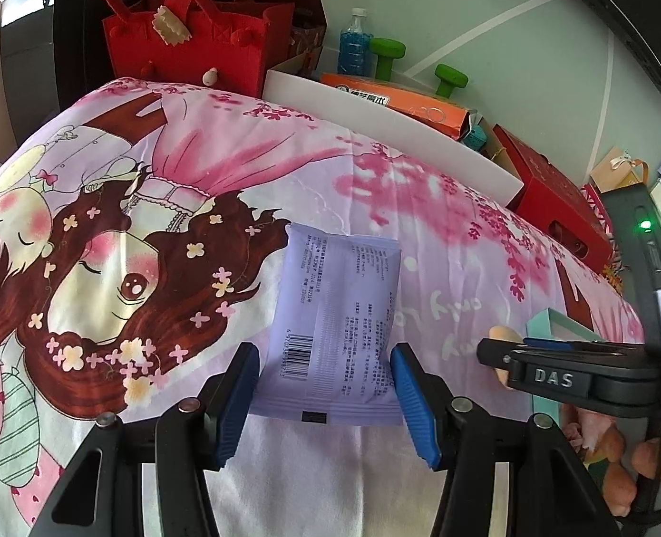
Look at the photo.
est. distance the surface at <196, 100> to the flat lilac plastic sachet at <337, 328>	33.0 cm
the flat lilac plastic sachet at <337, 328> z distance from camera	11.0 cm
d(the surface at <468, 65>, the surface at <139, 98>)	62.9 cm
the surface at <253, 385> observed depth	10.0 cm
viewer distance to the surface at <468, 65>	47.7 cm
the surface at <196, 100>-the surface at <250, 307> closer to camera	the surface at <250, 307>
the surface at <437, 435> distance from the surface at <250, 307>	12.8 cm
